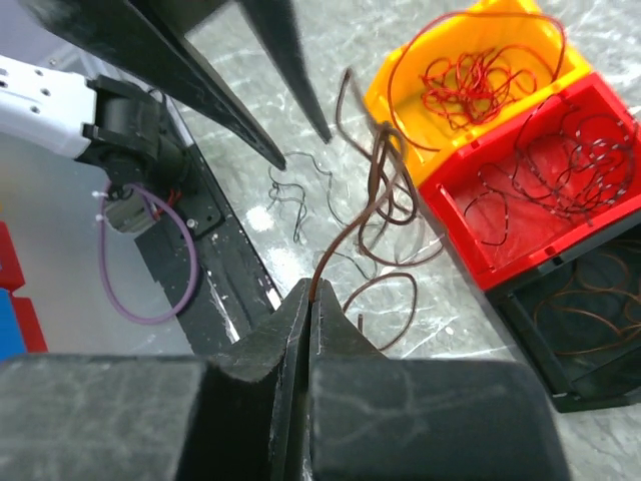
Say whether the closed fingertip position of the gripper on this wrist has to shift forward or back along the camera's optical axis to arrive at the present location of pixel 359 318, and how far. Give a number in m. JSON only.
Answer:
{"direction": "forward", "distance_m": 0.272}

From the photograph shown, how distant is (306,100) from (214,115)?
4.1 centimetres

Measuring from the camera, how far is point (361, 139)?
463 mm

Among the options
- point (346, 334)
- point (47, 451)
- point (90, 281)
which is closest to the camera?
point (47, 451)

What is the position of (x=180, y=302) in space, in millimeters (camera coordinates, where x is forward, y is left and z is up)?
(451, 169, -73)

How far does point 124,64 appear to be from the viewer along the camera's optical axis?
0.126 metres

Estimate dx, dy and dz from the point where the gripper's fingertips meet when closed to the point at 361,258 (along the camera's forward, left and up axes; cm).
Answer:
(28.5, -4.2, -0.3)

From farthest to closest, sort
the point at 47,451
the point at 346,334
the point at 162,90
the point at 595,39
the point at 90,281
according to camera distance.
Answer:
the point at 90,281 > the point at 595,39 > the point at 162,90 > the point at 346,334 > the point at 47,451

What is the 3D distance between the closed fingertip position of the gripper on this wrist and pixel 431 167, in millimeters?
272

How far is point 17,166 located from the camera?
0.558 metres

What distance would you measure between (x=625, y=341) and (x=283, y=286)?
34.0 centimetres

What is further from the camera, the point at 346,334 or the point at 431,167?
the point at 431,167

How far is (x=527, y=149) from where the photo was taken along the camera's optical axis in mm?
414

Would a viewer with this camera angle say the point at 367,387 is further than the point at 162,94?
No

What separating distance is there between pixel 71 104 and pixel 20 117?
40 mm

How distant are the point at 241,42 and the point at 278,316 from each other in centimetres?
52.0

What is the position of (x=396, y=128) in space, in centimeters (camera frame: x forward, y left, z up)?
(40.5, -7.0, 11.3)

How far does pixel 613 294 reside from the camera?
1.228 ft

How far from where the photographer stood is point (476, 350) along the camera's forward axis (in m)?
0.391

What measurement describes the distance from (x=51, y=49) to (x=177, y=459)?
753 millimetres

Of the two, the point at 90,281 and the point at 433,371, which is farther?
the point at 90,281

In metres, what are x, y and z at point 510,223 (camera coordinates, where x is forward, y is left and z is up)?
(0.405, -0.188, 0.015)

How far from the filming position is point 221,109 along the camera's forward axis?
0.524ft

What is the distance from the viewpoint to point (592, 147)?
0.377 metres

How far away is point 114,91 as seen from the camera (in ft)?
1.206

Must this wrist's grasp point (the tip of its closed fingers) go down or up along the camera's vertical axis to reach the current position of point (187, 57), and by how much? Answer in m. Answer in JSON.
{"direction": "up", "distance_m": 0.082}

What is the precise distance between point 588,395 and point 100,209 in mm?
574
